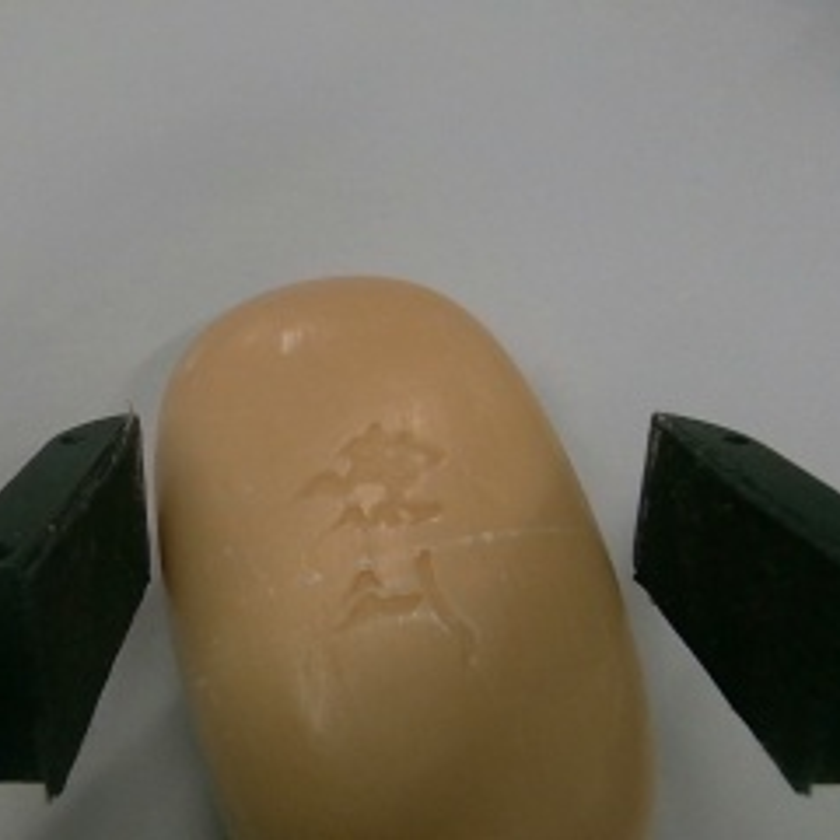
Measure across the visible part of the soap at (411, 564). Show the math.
Physical span ≈ 4.9 cm
Endpoints: (170, 585), (603, 549)
Span in the image = √((603 - 170)² + (585 - 549)²) = 434 px
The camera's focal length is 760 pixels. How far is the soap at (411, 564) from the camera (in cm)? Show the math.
Depth = focal length × physical span / span in the image = 760 × 4.9 / 434 = 8.6 cm
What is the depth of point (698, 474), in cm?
8.3
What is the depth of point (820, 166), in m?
0.153
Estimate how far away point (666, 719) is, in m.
0.111
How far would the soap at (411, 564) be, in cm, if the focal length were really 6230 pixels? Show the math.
Depth = focal length × physical span / span in the image = 6230 × 4.9 / 434 = 70.3 cm
